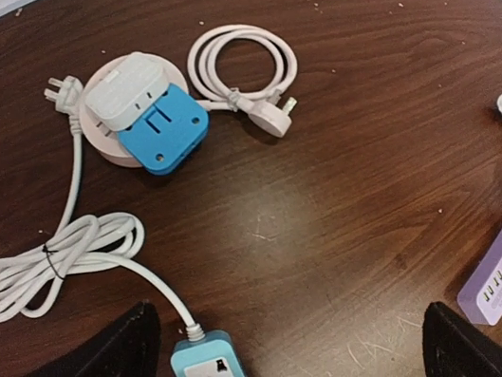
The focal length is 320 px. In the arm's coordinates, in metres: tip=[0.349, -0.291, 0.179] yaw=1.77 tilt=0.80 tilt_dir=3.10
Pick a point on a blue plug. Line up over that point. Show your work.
Blue plug: pixel (169, 130)
Going straight down, the gripper lands at: (242, 289)
Offset right in the picture ≈ -0.065 m
Offset up in the picture ≈ 0.117 m
Picture right, in the arm's axes = (cos(yaw), sin(yaw)) = (cos(1.77), sin(1.77)) = (-0.198, 0.980)
Picture up, in the arm's axes = (-sin(yaw), cos(yaw)) = (-0.980, -0.198)
Move = offset right · picture right + offset up · picture up = -0.065 · (-0.198, 0.980) + 0.117 · (-0.980, -0.198) = (-0.102, -0.087) m
New position = tip + move = (0.349, -0.291) + (-0.102, -0.087) = (0.247, -0.378) m
Distance to move = √((-0.102)² + (-0.087)²) = 0.134 m
Already lined up (within 0.02 m)? 0.134 ≥ 0.02, so no
